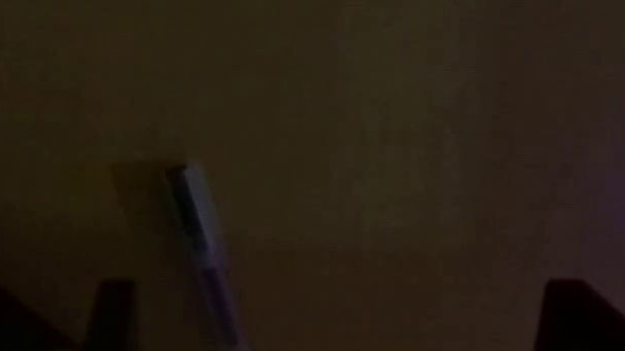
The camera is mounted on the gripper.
Question: Is the distance from the camera to the surface at (158, 67) greater than the distance to the surface at (470, 214)?
Answer: No.

Question: How far from the camera would you say the surface at (312, 99) is?
Answer: 269mm.

Question: What distance separates the surface at (289, 262) from the camera?
Answer: 274mm.

Question: distance from camera to the surface at (416, 172)?
Answer: 292mm.

